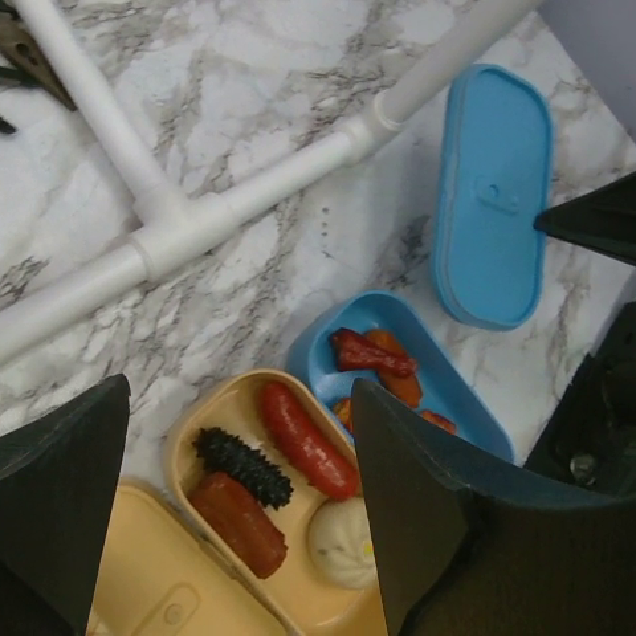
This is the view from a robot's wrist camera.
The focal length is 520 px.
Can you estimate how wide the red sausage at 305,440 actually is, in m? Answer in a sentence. The real width of the red sausage at 305,440 is roughly 0.028 metres.
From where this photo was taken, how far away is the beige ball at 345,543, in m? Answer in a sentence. From the viewpoint of this photo, the beige ball at 345,543 is 0.329 metres away.
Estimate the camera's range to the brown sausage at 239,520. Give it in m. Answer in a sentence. The brown sausage at 239,520 appears at a camera distance of 0.314 metres.
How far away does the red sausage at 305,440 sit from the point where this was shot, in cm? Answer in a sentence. Relative to the camera, the red sausage at 305,440 sits at a depth of 33.5 centimetres.
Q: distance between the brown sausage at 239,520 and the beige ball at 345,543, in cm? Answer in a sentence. Measured point to point, the brown sausage at 239,520 and the beige ball at 345,543 are 7.2 centimetres apart.
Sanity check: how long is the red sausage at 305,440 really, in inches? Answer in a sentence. The object referred to as the red sausage at 305,440 is roughly 3.7 inches long.
